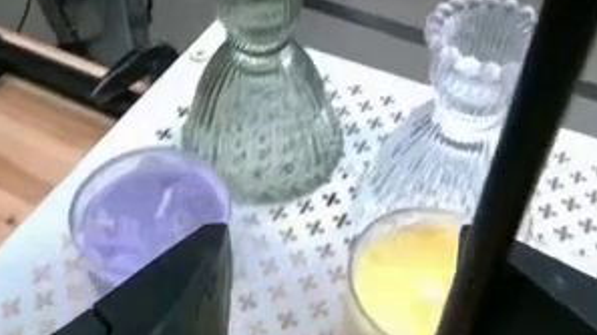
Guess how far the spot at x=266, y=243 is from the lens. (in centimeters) Maybe 25.3 cm.
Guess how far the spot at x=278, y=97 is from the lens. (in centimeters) Maybe 25.5 cm.
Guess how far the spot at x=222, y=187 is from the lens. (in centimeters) Maybe 22.1 cm.
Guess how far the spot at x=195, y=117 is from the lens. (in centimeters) Maybe 26.6 cm.
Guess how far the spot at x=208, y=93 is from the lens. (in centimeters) Maybe 25.6 cm.
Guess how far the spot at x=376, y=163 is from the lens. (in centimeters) Maybe 25.2 cm.
